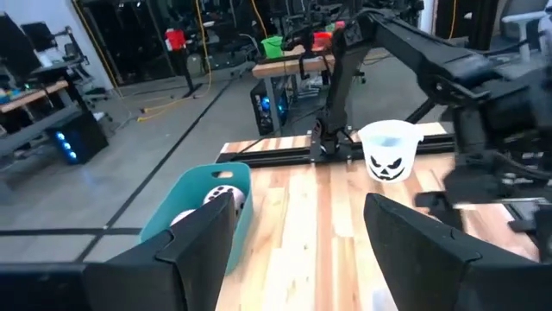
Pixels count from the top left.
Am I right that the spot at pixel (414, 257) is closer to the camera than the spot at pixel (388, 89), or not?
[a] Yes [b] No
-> a
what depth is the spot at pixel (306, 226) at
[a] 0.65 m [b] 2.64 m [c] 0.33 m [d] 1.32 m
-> a
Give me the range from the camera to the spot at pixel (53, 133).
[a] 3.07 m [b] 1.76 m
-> a
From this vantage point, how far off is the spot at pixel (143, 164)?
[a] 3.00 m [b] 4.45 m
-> a
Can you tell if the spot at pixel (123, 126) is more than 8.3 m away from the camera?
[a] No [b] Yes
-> a
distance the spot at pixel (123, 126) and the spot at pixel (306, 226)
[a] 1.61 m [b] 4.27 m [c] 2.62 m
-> b
